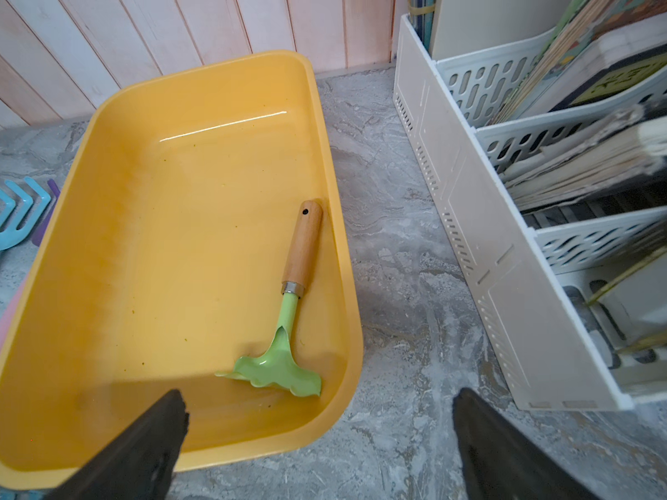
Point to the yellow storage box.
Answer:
(205, 69)

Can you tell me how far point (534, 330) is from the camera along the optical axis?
0.172 meters

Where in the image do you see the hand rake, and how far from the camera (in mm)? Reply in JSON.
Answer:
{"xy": [288, 305], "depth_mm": 235}

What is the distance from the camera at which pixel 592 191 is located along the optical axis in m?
0.148

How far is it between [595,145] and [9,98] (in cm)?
76.7

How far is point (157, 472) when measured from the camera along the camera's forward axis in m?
0.079

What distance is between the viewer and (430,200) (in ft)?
0.944

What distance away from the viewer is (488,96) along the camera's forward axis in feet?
0.915

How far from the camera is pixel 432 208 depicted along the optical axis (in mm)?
283

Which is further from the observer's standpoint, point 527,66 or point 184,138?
point 184,138

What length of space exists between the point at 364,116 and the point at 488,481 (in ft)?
1.130

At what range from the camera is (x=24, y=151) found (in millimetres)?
405

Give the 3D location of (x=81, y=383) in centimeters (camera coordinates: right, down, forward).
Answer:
(-20.6, 10.1, 22.0)

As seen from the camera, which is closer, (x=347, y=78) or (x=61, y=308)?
(x=61, y=308)

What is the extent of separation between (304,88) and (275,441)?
0.309 m

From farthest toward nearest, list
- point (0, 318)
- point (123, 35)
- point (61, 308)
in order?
point (123, 35) > point (0, 318) > point (61, 308)

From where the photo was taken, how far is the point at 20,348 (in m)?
0.187

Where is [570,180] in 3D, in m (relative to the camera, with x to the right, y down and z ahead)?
(0.132, -0.036, 0.161)

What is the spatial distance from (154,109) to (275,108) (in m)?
0.143
